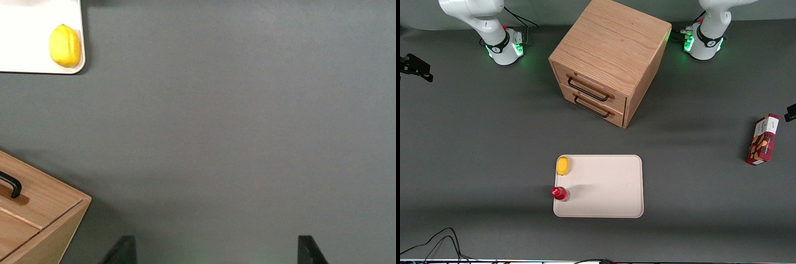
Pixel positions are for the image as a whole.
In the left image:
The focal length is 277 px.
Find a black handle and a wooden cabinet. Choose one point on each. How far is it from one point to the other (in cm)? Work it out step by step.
Black handle: at (17, 186), depth ≈ 53.2 cm
Wooden cabinet: at (36, 224), depth ≈ 50.3 cm
Difference across the image ≈ 8.8 cm
Depth difference = 53.2 - 50.3 = 2.9 cm
Straight-line distance = sqrt(difference across the image^2 + depth difference^2) = sqrt(8.8^2 + 2.9^2) = 9.3 cm
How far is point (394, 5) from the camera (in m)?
0.59
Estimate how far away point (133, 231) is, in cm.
68.8
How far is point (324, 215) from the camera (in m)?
0.70
